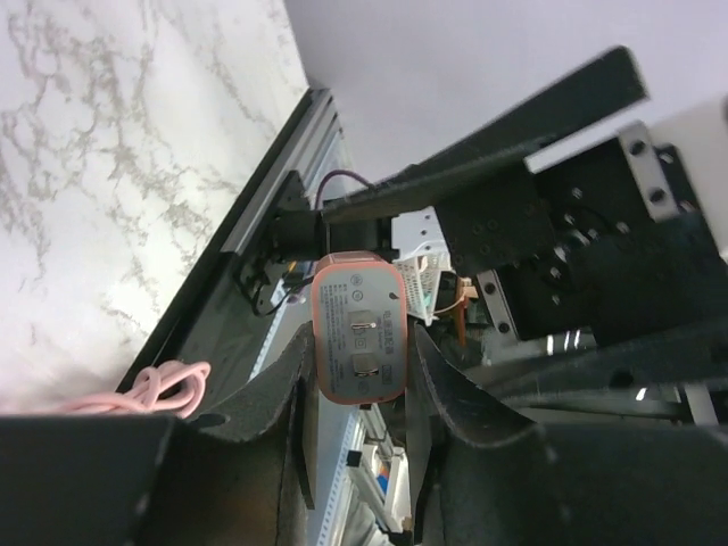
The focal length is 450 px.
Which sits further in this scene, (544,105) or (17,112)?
(17,112)

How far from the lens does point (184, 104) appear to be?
398mm

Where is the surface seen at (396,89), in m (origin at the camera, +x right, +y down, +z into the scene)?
(0.041, -0.296, 0.710)

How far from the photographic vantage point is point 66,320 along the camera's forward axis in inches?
11.47

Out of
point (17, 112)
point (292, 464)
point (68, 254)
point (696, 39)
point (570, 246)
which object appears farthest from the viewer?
point (696, 39)

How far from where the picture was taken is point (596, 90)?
14.9 cm

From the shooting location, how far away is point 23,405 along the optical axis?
0.27 meters

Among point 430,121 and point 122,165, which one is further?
point 430,121

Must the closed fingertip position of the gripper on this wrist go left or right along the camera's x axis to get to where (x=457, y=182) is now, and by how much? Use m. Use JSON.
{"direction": "right", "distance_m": 0.035}

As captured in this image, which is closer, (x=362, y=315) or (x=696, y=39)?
(x=362, y=315)

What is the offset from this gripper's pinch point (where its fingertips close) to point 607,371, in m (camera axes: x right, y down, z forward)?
(0.086, 0.016, 0.008)

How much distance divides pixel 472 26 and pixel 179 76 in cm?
42.2

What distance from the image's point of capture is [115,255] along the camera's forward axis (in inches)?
12.94

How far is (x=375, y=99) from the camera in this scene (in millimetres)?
731

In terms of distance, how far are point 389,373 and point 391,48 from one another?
64.6 centimetres

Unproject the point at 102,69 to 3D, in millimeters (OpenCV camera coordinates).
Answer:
(-192, -147, 316)

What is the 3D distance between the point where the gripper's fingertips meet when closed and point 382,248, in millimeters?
345

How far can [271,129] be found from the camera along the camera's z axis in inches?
21.64

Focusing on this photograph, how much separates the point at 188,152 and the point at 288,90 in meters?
0.24

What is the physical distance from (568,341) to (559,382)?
44 millimetres

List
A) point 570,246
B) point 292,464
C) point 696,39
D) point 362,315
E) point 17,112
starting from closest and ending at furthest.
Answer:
point 292,464, point 362,315, point 570,246, point 17,112, point 696,39

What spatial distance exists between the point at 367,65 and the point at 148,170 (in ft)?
1.46

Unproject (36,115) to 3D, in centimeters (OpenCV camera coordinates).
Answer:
(-20.5, -9.8, 27.1)

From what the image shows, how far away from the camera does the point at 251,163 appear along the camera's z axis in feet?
1.66

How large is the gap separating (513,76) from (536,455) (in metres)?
0.72

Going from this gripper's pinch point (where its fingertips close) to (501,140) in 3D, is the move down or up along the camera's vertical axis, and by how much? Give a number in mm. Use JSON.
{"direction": "up", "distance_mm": 67}

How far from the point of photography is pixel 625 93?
144 mm
